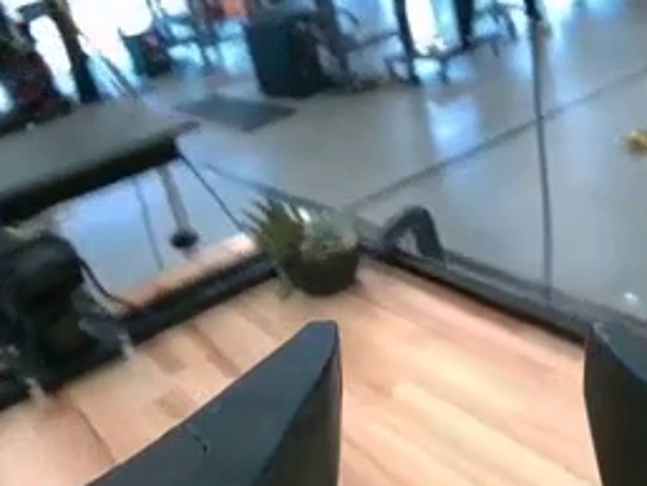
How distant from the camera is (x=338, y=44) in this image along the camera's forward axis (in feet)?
17.182

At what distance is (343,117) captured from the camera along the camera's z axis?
4.807 meters

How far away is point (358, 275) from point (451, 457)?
380 millimetres

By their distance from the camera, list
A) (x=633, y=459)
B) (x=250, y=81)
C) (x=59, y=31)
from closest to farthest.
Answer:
(x=633, y=459) < (x=59, y=31) < (x=250, y=81)

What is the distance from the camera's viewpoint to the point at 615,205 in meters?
2.909

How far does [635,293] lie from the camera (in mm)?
2341

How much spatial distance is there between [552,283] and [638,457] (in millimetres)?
2532

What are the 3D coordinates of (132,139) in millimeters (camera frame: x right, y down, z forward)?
(-303, -167, 1345)

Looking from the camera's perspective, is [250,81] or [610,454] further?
[250,81]

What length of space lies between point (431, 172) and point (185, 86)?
2843 millimetres

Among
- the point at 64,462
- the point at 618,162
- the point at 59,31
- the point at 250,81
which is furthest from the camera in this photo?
the point at 250,81

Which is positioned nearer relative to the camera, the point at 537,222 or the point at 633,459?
the point at 633,459

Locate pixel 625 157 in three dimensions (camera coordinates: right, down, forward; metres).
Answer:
(1.242, -0.352, 3.265)

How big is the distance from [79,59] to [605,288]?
1609 mm

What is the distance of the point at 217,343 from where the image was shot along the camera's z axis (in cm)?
94.5

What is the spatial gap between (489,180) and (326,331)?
3.380 m

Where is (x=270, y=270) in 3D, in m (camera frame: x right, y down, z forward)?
(-0.065, 0.035, 1.070)

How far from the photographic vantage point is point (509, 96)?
4.395 metres

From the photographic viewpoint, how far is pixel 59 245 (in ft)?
3.112

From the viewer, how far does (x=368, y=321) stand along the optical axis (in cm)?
90.8

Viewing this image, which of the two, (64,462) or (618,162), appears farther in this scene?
(618,162)

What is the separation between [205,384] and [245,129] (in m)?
4.263

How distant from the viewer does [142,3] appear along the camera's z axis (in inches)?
218.01
